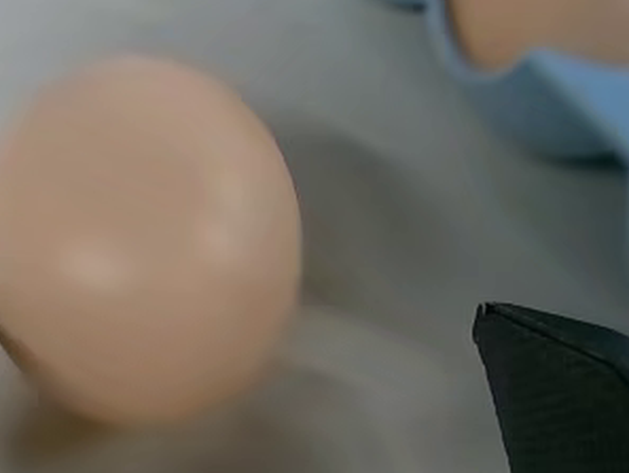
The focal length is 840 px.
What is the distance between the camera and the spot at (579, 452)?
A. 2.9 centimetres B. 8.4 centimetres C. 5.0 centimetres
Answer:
B. 8.4 centimetres
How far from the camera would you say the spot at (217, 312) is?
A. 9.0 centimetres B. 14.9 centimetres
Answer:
A. 9.0 centimetres
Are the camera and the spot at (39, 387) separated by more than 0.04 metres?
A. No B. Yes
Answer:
B. Yes
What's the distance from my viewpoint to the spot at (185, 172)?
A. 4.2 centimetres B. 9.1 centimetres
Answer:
B. 9.1 centimetres
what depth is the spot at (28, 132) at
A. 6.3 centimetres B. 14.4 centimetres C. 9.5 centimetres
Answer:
C. 9.5 centimetres
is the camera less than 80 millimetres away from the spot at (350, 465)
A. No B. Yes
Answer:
A. No
